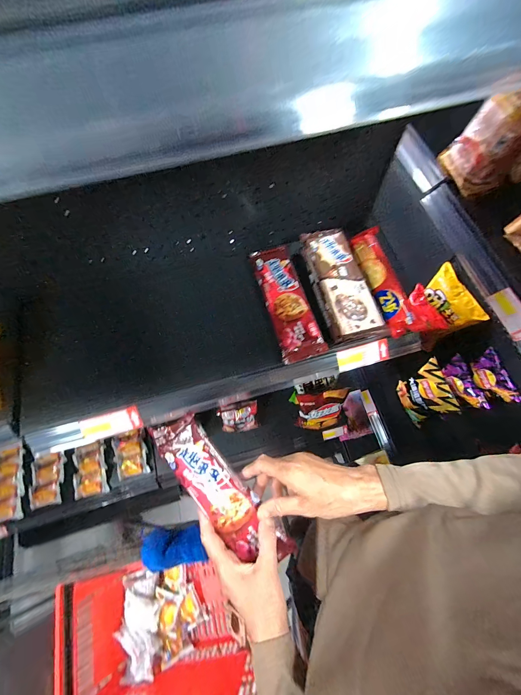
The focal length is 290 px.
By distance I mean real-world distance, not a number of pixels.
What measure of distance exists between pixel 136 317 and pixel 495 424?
1076mm

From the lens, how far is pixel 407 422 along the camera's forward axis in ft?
3.424

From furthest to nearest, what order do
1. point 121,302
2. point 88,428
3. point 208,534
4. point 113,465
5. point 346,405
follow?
point 346,405, point 113,465, point 121,302, point 88,428, point 208,534

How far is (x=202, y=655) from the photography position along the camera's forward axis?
73.9cm

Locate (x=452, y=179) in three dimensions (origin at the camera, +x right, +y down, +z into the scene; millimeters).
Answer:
(386, -338, 576)

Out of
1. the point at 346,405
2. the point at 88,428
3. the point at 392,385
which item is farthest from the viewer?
the point at 346,405

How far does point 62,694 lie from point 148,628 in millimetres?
177

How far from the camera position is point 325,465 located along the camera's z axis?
352 millimetres

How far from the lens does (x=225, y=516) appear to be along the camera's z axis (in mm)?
377

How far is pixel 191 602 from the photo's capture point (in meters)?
0.768

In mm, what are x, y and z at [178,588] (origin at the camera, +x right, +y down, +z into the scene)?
(-220, 648, 769)

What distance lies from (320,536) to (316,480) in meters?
0.120

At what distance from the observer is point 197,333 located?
2.874 feet

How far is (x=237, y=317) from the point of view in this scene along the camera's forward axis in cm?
90.2

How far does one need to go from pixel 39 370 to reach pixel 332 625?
0.585m

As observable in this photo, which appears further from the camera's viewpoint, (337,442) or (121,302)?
(337,442)

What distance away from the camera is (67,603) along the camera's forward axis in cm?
62.8

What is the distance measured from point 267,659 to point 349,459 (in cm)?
104.8

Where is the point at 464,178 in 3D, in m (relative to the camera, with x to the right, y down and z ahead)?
(0.395, -0.328, 0.555)

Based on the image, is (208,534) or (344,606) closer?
(344,606)

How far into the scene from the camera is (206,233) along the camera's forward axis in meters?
0.782

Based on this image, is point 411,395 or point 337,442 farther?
point 337,442

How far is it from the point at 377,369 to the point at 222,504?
852mm
